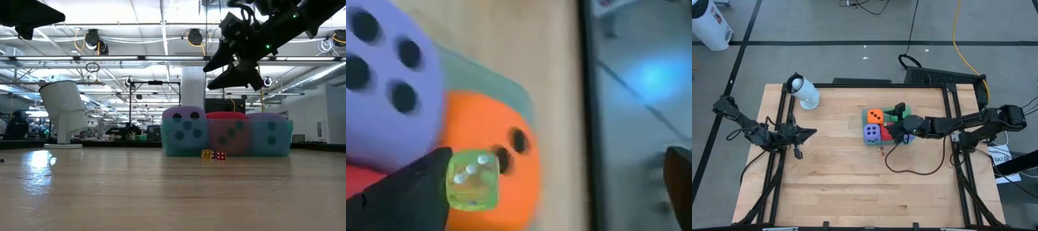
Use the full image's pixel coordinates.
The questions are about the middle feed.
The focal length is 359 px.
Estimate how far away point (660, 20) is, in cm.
404.0
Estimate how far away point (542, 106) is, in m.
0.401
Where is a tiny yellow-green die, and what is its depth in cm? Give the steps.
Location: (470, 180)
Edge pixels: (472, 150), (472, 211)
Size in pixels = 211 - 150 = 61 px
Real size: about 1.7 cm
Depth = focal length * real size / size in pixels = 359 * 1.7 / 61 = 10.0 cm
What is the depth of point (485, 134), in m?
0.200
